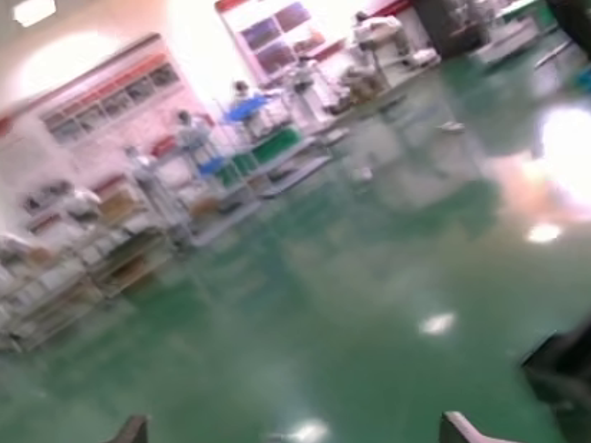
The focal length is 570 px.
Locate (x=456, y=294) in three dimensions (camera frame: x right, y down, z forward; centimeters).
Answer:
(74.2, 33.7, 262.5)

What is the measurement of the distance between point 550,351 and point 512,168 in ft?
10.73

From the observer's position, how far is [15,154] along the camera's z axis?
21.312 ft

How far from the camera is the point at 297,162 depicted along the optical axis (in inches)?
256.39

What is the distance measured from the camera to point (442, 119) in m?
5.49

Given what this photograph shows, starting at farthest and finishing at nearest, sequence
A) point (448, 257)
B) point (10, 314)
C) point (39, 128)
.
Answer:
point (39, 128) > point (10, 314) > point (448, 257)

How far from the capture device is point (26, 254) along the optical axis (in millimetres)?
5912

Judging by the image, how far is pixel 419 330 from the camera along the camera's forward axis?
2.52m

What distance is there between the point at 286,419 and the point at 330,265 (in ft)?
4.81

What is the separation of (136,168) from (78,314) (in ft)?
5.64

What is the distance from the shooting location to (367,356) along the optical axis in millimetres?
2551

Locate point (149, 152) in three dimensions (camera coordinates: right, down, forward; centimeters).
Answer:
(-179.6, -84.9, 688.2)

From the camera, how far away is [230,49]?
7.05 m

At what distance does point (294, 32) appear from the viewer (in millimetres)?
7155

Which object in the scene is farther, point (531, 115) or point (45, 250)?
point (45, 250)

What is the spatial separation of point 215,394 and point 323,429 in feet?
2.98

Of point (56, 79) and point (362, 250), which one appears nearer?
point (362, 250)

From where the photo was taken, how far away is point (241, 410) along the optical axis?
2712 mm

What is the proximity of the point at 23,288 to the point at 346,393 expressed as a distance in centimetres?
454.9

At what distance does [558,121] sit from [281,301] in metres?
2.26

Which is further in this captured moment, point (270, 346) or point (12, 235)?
point (12, 235)

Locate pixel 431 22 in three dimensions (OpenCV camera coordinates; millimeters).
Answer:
(1697, -2500, 7055)

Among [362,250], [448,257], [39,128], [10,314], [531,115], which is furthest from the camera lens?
[39,128]
